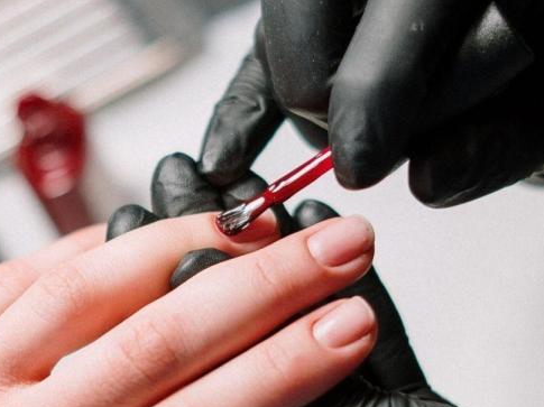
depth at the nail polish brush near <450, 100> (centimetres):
28.3
